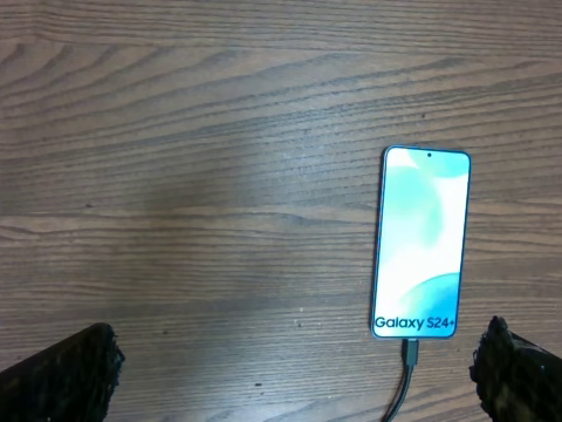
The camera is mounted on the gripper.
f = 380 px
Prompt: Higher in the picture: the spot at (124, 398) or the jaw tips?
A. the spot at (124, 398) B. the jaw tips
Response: B. the jaw tips

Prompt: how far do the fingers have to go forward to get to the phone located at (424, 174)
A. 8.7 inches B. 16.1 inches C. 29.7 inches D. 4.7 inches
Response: A. 8.7 inches

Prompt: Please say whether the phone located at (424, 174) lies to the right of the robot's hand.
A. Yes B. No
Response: A. Yes

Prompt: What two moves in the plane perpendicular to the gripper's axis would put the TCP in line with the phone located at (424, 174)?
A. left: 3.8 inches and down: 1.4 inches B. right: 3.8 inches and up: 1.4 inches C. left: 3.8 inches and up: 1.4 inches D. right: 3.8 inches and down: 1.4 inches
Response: D. right: 3.8 inches and down: 1.4 inches

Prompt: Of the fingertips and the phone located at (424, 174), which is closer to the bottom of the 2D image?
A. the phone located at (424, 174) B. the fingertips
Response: B. the fingertips

